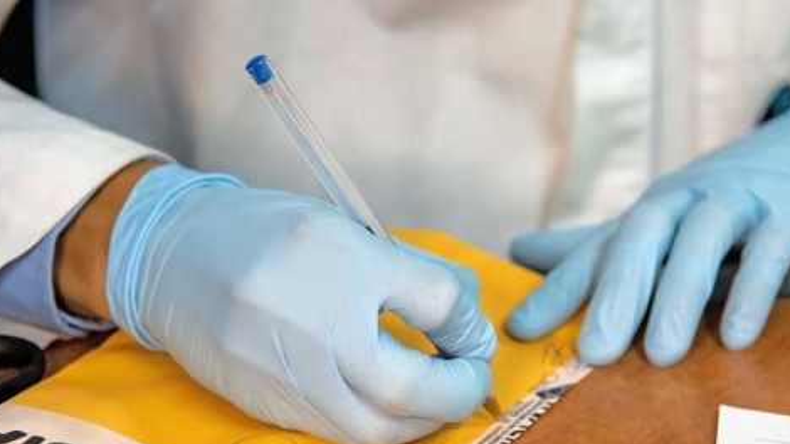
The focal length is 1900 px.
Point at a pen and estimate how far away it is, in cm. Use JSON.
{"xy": [320, 157], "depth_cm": 59.9}
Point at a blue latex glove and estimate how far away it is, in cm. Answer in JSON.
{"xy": [715, 212], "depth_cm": 67.0}
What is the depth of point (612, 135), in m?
0.77
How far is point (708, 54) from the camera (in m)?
0.78
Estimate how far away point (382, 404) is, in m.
0.59
